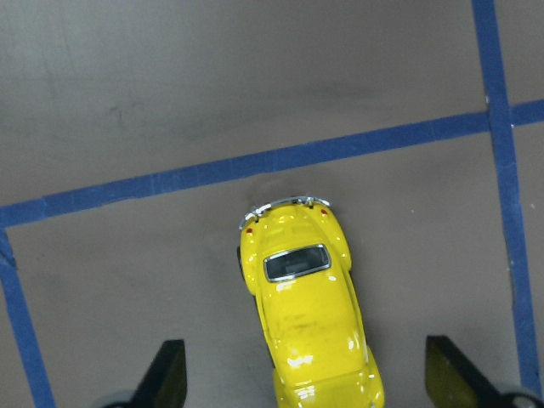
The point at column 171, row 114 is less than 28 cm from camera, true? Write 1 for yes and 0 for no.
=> 1
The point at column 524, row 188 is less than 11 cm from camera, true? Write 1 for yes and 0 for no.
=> 0
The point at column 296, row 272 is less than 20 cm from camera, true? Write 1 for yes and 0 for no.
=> 1
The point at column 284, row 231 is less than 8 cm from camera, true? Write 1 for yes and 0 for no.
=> 0
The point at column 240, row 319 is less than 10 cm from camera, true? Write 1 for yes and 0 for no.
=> 0
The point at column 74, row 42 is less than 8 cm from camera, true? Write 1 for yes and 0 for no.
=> 0
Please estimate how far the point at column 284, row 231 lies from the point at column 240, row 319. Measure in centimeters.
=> ~6 cm
